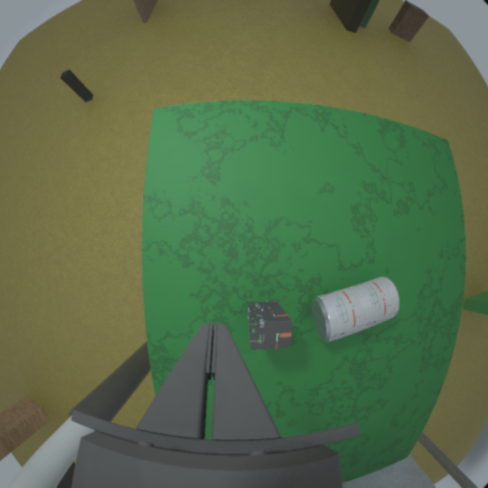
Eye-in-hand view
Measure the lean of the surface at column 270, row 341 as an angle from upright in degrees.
Around 90°.

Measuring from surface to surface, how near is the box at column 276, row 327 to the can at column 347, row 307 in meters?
Around 0.049 meters.

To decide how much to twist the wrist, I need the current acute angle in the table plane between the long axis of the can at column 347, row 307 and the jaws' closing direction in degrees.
Around 11°.

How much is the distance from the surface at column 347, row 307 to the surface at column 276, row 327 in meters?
Around 0.106 meters.

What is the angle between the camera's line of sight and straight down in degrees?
Around 2°.

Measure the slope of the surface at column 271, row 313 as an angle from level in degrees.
Around 90°.

